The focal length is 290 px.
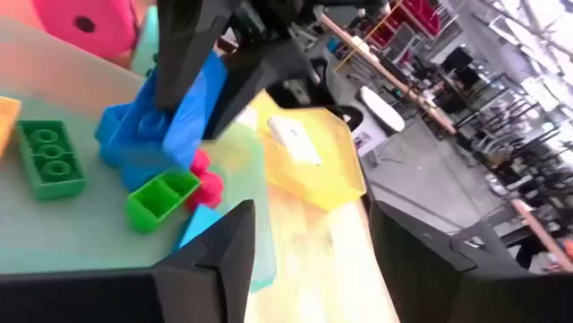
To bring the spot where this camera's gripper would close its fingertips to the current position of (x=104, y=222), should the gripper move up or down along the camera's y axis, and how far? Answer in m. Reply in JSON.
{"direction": "down", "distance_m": 0.029}

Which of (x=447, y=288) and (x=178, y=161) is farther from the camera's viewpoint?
(x=178, y=161)

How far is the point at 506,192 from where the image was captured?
4657mm

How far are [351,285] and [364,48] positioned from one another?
2119mm

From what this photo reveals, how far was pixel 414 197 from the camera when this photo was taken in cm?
306.2

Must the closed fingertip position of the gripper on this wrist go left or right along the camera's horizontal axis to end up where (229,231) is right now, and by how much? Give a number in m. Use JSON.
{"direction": "left", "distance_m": 0.026}

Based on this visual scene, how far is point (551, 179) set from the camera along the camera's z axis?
431.9 cm

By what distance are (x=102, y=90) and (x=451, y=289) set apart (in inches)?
12.21

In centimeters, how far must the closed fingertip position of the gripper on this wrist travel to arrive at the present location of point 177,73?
8.3

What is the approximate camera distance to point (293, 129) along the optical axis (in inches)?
18.34

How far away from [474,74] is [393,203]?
3.311 meters

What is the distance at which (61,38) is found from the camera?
0.958 ft

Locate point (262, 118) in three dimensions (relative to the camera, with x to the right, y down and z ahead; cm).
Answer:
(-4.2, -7.6, 48.3)

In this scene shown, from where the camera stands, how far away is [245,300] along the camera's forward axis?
0.282 ft

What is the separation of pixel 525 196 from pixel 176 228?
5.672m

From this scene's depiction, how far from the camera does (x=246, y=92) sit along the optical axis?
153mm

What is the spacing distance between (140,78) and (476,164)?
18.789ft

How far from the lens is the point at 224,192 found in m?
0.341

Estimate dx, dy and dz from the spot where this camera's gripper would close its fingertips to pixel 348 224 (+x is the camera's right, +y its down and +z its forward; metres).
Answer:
(0.087, 0.078, 0.361)

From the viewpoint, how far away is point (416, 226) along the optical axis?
0.082 m

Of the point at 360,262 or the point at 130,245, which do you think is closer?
the point at 130,245

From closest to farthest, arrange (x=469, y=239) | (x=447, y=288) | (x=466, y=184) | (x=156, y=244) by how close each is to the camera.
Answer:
(x=447, y=288) < (x=156, y=244) < (x=469, y=239) < (x=466, y=184)

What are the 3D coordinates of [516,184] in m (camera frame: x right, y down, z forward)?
(3.636, 0.307, 4.591)

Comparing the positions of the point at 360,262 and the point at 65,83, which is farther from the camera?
the point at 360,262

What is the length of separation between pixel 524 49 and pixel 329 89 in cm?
567.7

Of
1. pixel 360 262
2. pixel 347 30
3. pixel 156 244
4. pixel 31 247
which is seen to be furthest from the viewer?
pixel 347 30

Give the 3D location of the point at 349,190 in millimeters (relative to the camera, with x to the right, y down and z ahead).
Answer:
(88, 37, 419)
